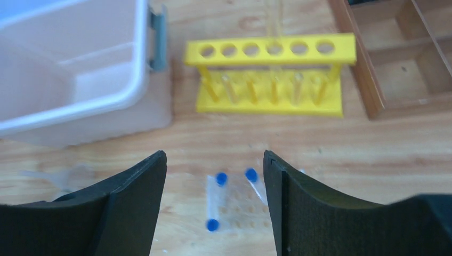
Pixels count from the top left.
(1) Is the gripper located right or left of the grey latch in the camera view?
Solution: right
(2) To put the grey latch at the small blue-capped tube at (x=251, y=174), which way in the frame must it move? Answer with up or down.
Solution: down
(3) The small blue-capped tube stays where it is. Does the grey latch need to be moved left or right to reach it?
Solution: right
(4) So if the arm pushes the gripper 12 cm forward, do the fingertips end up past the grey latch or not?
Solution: No
